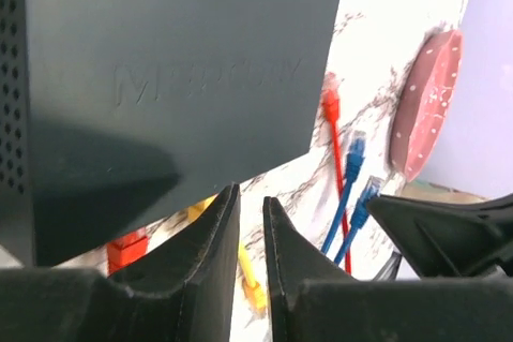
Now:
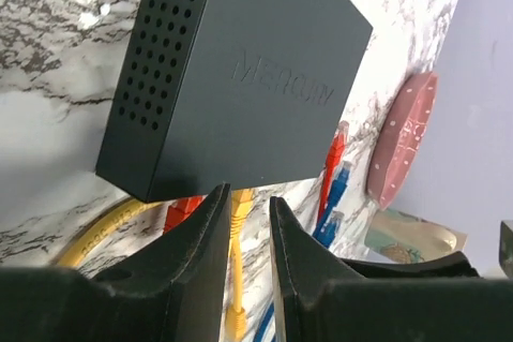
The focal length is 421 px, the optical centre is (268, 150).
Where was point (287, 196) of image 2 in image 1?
[293, 168]
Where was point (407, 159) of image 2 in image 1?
[434, 127]
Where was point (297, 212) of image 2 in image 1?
[307, 187]
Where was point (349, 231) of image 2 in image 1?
hidden
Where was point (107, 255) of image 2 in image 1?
hidden
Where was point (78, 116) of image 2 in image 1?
hidden
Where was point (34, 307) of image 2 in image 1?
on the gripper
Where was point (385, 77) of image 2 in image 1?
[399, 38]
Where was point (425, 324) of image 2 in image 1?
on the gripper
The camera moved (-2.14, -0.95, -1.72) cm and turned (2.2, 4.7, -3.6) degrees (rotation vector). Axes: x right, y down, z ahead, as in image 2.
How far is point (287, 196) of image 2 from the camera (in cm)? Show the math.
Same point in image 1: (293, 168)
Lens distortion: small
Without the rotation = (293, 168) rotated by (-2.2, -4.7, 3.6) degrees = (257, 185)
Shift in x = 257 - 287 = -30 px
Pixels from centre = 257 - 268 = -11 px
Depth = (focal length · move right - pixels from centre · move ahead) / shift = (421 · (-2.14) - (-11) · (-1.72)) / (-30) = (-900.94 - 18.92) / (-30) = -919.86 / (-30) = 30.7 cm
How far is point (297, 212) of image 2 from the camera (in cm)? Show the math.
Same point in image 1: (307, 187)
Lens distortion: small
Without the rotation = (307, 187) rotated by (-2.2, -4.7, 3.6) degrees = (270, 204)
Shift in x = 270 - 297 = -27 px
Pixels from centre = 270 - 268 = 2 px
Depth = (focal length · move right - pixels from centre · move ahead) / shift = (421 · (-2.14) - 2 · (-1.72)) / (-27) = (-900.94 - (-3.44)) / (-27) = -897.5 / (-27) = 33.2 cm
